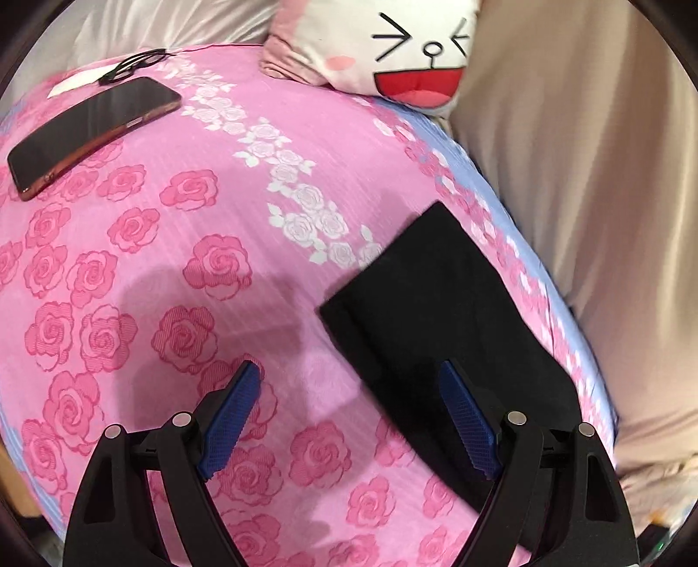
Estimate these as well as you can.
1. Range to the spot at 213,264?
5.1 in
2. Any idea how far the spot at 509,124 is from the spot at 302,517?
22.7 in
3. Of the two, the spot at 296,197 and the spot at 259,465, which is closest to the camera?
The spot at 259,465
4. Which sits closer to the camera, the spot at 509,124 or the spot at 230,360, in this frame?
The spot at 230,360
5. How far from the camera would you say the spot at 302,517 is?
3.7 in
